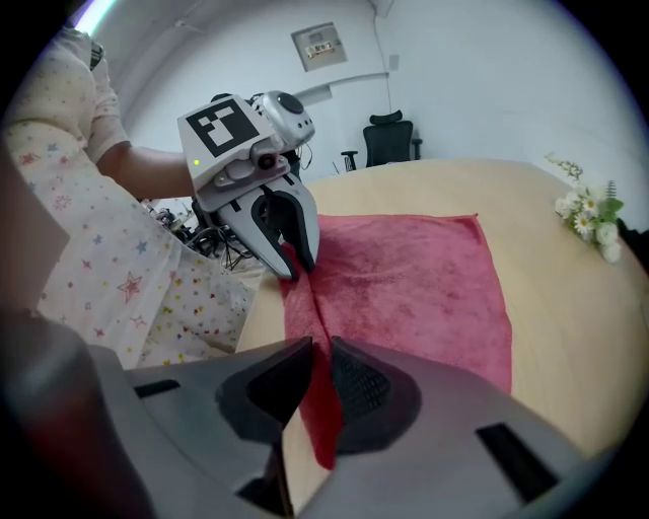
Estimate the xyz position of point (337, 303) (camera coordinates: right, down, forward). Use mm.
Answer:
(13, 37, 138)

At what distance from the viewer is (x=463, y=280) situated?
11.6 centimetres

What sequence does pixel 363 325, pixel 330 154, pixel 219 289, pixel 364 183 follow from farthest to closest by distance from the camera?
pixel 330 154, pixel 364 183, pixel 219 289, pixel 363 325

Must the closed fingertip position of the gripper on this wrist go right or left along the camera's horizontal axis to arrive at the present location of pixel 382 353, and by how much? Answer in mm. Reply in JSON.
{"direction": "right", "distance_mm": 40}

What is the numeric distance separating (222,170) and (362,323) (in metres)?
0.185

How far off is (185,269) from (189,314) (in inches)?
1.97

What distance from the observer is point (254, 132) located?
0.358 feet

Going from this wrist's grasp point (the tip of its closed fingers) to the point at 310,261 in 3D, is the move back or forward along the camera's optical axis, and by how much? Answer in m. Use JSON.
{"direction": "forward", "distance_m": 0.048}

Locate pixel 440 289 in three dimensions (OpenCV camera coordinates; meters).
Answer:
(0.106, 0.024, 0.117)

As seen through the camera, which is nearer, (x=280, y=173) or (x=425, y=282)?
(x=425, y=282)

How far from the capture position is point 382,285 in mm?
138

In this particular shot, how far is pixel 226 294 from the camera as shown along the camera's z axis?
0.180 meters

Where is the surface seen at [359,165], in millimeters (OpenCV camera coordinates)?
(425, -1144, 1592)

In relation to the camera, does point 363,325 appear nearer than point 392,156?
Yes

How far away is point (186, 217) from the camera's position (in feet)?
5.958

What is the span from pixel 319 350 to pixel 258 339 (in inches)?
2.59

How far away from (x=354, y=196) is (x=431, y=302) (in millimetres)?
258

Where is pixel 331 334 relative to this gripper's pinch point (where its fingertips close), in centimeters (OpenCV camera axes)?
(1.4, 1.0, 2.2)

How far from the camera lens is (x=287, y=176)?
0.512 ft

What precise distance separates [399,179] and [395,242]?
238mm

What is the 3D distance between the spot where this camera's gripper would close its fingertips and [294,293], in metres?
0.051

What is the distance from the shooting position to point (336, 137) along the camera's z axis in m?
1.446

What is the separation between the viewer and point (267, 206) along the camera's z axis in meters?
0.165

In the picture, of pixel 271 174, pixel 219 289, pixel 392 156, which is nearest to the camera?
pixel 271 174

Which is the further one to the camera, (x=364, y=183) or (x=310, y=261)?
(x=364, y=183)

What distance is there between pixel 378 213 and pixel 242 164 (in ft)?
0.655

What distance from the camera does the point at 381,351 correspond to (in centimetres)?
7.9
